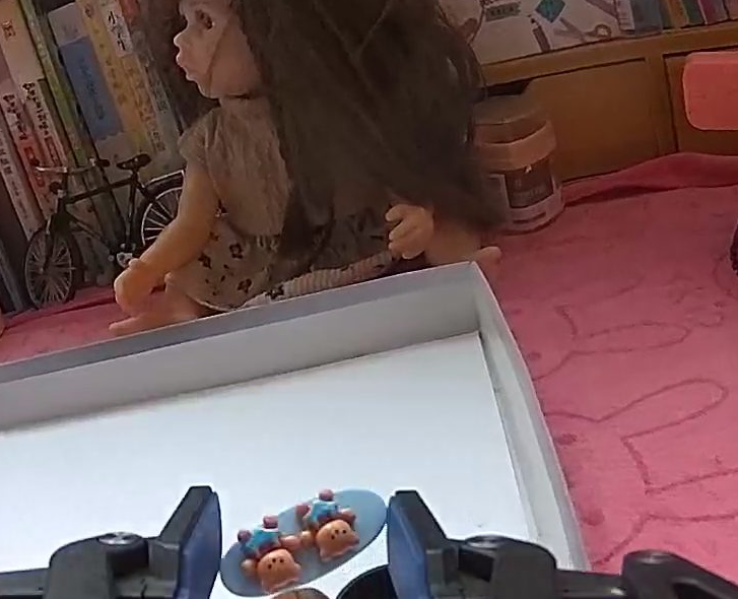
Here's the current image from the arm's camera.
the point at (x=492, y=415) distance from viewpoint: 27.9 centimeters.
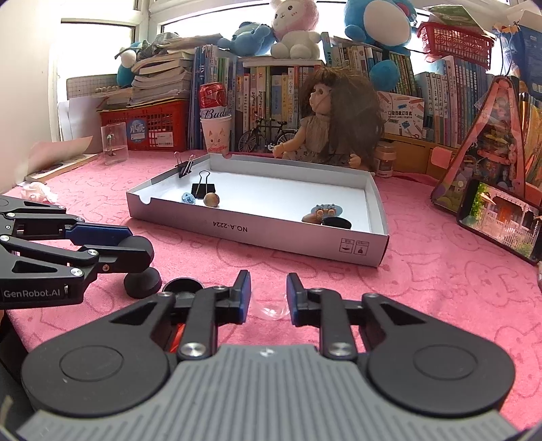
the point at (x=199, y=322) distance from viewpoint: 7.0 centimeters.
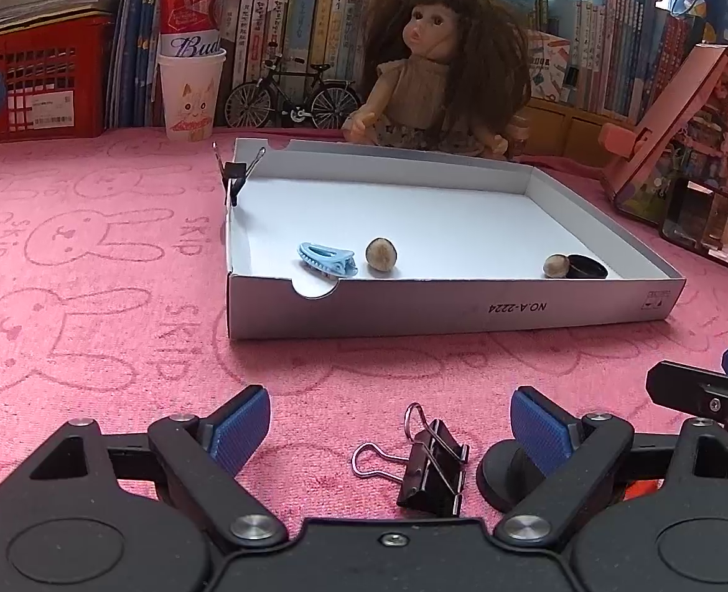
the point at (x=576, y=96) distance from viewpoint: 58.9 centimeters.
